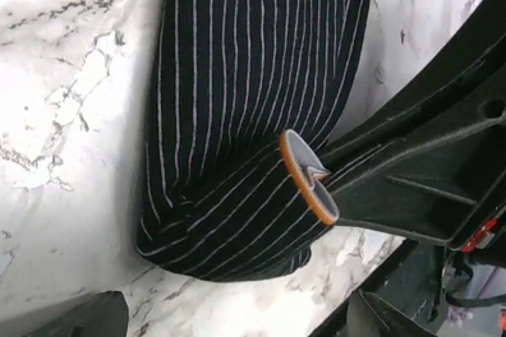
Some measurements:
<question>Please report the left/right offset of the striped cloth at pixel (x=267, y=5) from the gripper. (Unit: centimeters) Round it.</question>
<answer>1 cm to the right.</answer>
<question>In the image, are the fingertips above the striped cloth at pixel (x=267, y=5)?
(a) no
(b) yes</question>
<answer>a</answer>
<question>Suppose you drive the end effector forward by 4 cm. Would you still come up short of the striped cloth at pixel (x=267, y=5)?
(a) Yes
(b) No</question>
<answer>a</answer>
